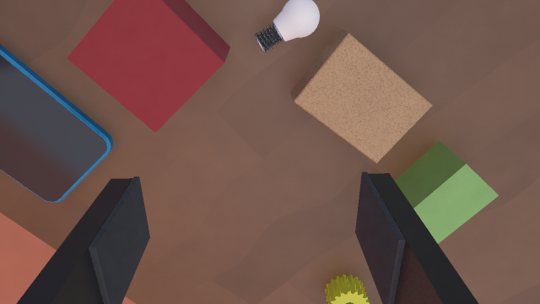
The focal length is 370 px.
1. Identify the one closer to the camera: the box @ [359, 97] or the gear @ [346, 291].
the box
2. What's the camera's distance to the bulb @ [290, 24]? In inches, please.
8.3 inches
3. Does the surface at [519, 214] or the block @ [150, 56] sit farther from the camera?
the surface at [519, 214]
